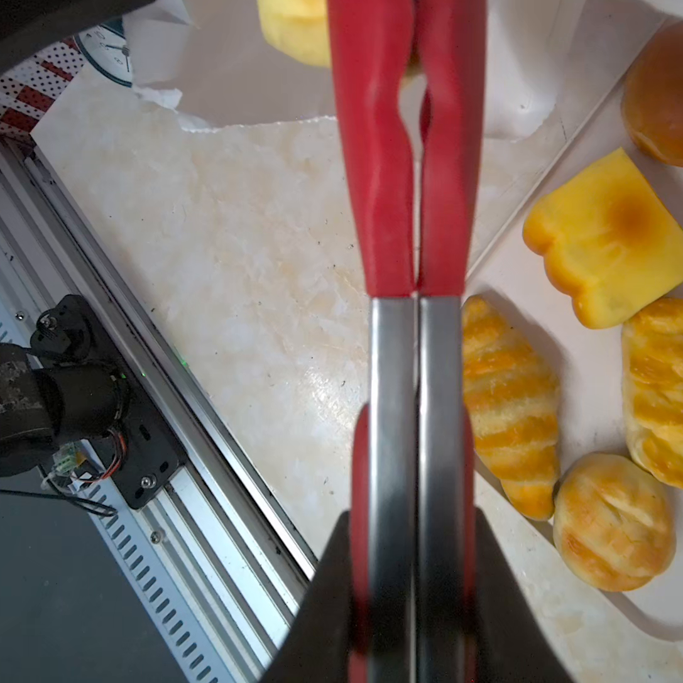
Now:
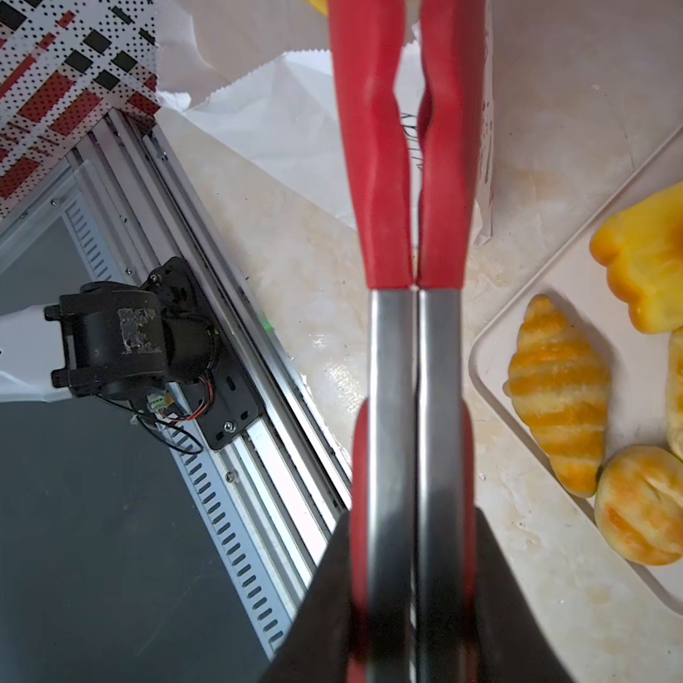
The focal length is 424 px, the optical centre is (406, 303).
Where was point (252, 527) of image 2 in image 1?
[186, 590]
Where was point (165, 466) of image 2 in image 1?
[84, 532]
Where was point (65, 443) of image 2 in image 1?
out of view
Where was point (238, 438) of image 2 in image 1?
[161, 492]
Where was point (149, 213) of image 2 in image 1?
[36, 248]
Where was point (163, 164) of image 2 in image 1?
[51, 189]
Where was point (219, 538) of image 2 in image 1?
[152, 606]
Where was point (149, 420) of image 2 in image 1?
[61, 483]
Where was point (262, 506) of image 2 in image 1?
[195, 566]
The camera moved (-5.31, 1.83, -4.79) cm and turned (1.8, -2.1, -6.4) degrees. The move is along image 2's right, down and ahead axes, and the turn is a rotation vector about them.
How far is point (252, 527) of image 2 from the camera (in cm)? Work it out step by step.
In image 1: (186, 590)
Lens distortion: small, but non-square pixels can throw off triangulation
Depth by eye ≈ 42.7 cm
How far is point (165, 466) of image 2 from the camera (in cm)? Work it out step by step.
In image 1: (84, 532)
Lens distortion: small, but non-square pixels can throw off triangulation
Depth by eye ≈ 46.0 cm
